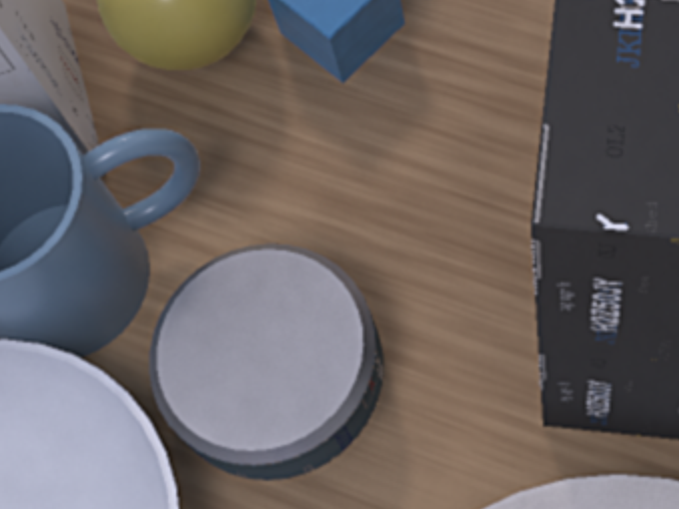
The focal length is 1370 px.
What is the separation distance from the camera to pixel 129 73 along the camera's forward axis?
23.90 inches

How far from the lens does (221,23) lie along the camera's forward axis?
55.9 cm

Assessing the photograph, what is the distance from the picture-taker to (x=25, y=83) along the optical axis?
0.51m

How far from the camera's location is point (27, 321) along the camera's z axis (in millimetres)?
517

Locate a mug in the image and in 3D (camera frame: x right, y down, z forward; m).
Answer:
(9,211), at (-0.134, -0.018, 0.571)

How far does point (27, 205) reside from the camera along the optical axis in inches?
22.63

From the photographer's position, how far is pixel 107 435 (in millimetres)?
530
